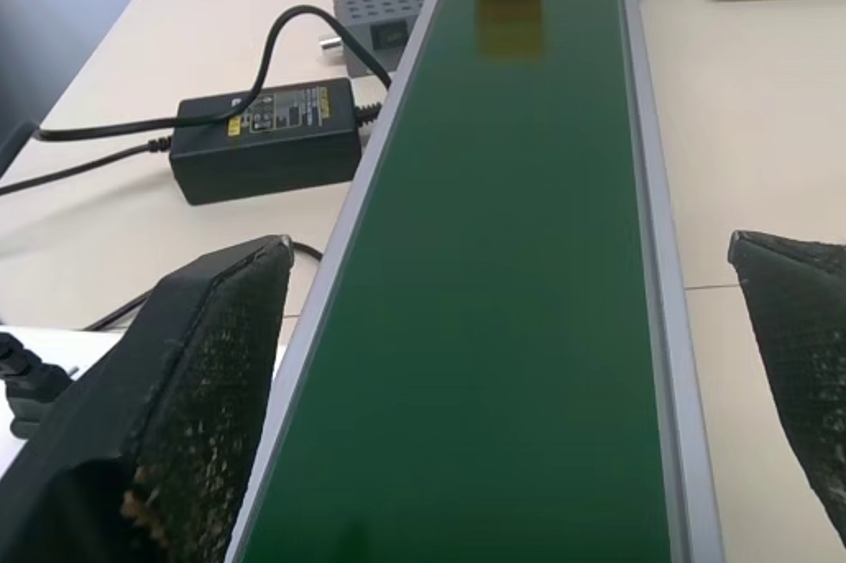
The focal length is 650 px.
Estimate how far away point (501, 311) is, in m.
0.17
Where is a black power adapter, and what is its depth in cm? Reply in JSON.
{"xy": [293, 140], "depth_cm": 30.6}
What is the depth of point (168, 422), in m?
0.06
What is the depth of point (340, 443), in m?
0.14
